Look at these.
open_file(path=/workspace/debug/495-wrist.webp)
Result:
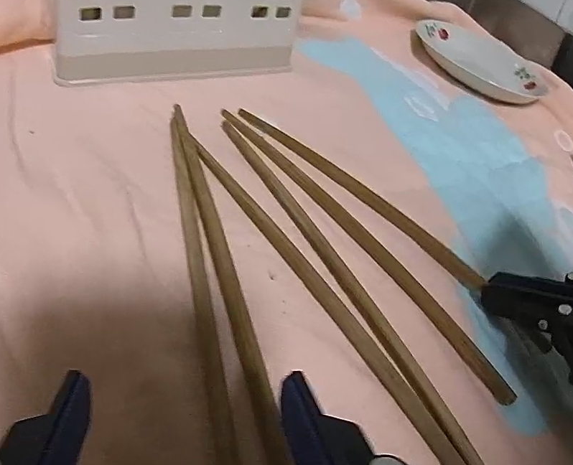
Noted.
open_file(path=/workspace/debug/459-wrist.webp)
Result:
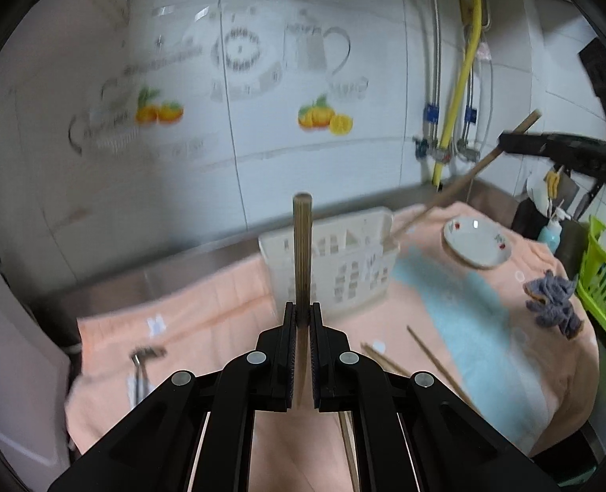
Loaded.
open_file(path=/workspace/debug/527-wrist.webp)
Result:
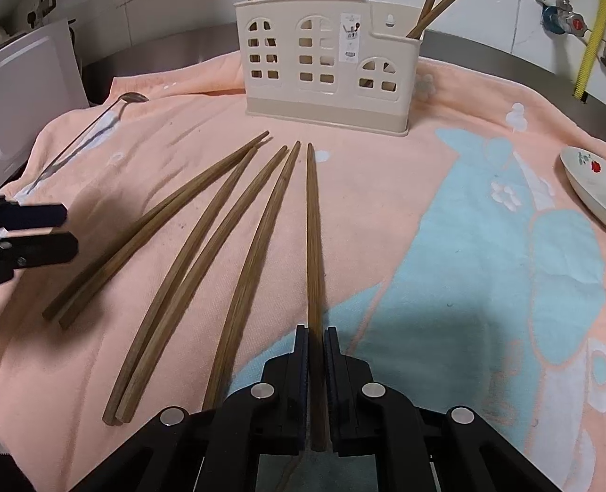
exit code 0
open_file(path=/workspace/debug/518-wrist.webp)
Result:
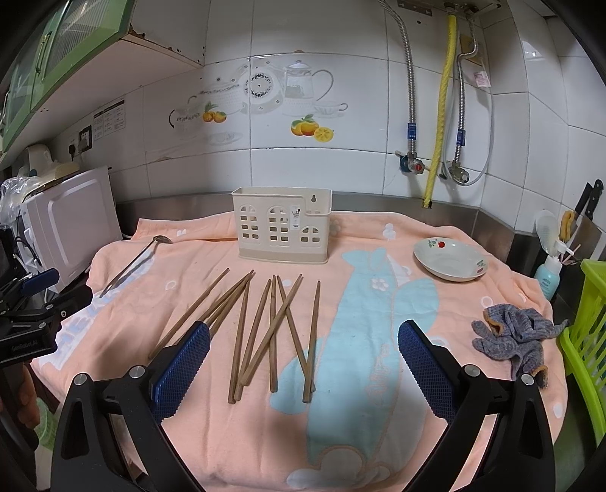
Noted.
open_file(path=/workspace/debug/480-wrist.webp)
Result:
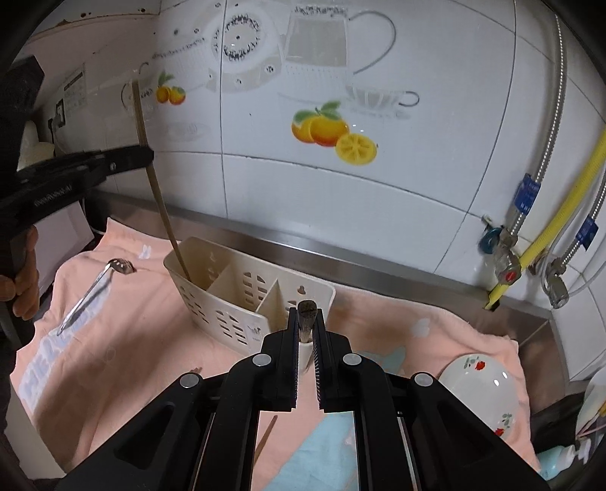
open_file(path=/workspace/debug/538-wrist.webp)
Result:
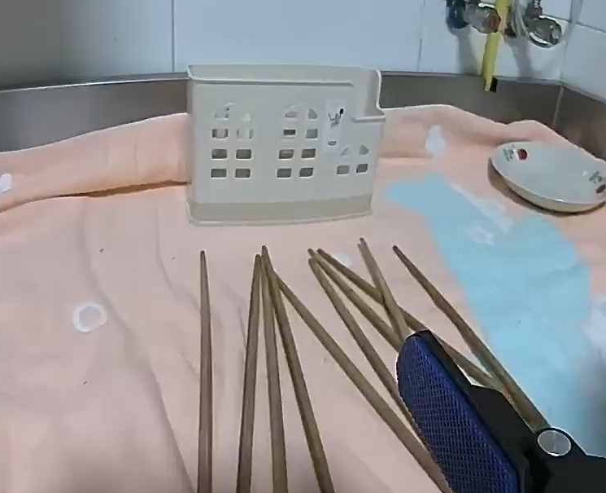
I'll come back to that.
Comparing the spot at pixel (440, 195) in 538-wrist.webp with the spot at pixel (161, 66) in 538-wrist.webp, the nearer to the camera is the spot at pixel (161, 66) in 538-wrist.webp.
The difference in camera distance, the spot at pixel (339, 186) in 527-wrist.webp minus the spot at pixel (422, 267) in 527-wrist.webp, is 0.055 meters.
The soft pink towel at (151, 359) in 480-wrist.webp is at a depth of 0.275 meters.
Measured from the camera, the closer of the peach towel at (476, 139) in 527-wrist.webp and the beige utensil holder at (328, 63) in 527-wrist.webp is the beige utensil holder.
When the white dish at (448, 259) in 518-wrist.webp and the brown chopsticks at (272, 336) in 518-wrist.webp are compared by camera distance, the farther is the white dish.
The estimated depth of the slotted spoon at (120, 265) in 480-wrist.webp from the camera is 0.363 meters.
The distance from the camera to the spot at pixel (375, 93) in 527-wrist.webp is 0.253 meters.
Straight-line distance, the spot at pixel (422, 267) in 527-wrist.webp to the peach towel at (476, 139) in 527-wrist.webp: 0.238 meters.
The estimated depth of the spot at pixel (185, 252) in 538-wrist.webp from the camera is 0.426 meters.
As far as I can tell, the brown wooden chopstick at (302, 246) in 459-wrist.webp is 0.100 meters from the camera.
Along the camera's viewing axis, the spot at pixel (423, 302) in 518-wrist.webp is 0.358 meters out.
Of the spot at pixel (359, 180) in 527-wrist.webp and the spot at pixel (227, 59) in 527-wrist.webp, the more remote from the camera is the spot at pixel (227, 59) in 527-wrist.webp.
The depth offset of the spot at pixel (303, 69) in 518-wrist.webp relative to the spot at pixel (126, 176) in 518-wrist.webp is -0.132 meters.
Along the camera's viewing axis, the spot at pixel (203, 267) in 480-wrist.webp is 0.306 meters out.
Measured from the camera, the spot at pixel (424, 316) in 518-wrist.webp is 0.328 meters away.
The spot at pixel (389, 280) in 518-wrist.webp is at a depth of 0.424 meters.
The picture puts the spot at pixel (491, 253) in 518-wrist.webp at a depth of 0.474 meters.
